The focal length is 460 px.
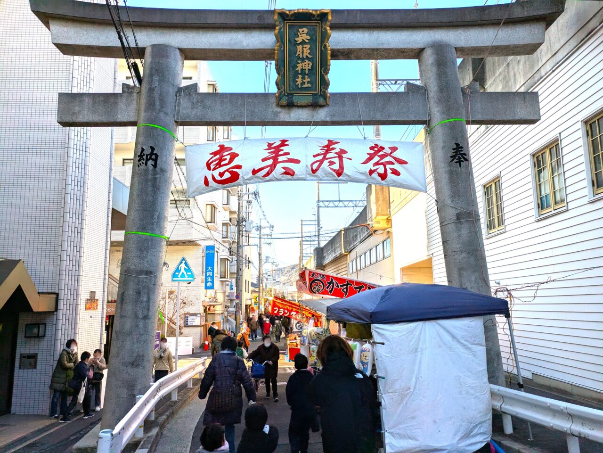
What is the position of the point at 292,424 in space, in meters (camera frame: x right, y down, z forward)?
(-0.14, 2.91, 6.80)

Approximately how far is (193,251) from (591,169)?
24640 millimetres

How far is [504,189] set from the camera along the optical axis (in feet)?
44.1

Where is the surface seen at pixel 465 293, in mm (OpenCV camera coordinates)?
(2351, 968, 6641)

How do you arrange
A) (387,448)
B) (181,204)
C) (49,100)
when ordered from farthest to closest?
(181,204)
(49,100)
(387,448)

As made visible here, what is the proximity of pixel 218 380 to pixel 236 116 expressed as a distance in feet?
16.6

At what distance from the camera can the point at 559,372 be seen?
10.8m

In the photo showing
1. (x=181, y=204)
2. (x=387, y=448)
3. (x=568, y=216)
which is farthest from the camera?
(x=181, y=204)

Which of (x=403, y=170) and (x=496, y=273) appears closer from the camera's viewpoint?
(x=403, y=170)

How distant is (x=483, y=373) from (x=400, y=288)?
1.60m

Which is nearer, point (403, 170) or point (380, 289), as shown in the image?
point (380, 289)

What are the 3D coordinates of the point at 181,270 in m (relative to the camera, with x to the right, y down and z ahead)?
(-3.46, 1.26, 13.34)

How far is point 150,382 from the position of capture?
27.1ft

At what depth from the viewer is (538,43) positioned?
30.5 ft

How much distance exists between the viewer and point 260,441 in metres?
4.46

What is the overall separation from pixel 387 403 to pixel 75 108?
778 centimetres

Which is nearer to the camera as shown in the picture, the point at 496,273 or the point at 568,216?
the point at 568,216

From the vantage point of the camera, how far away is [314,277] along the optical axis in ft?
48.0

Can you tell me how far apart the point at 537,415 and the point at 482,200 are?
1005 centimetres

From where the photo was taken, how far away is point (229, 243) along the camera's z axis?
135ft

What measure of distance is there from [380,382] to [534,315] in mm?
7549

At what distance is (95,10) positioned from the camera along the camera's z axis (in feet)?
29.5

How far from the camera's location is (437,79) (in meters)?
9.03
